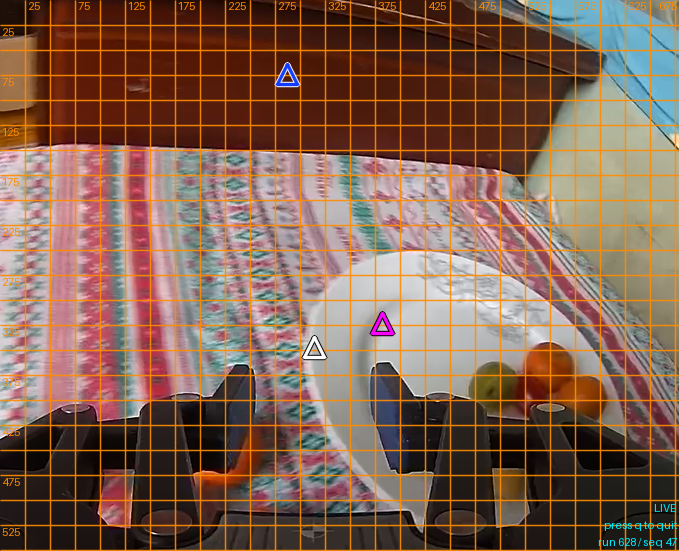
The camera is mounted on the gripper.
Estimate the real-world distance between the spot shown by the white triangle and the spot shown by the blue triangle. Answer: I get 19.3 cm.
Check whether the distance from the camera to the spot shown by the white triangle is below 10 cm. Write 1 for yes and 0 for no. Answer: 0
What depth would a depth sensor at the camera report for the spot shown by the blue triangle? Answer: Its depth is about 32.9 cm.
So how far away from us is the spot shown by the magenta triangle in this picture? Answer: Somewhere near 29.1 cm.
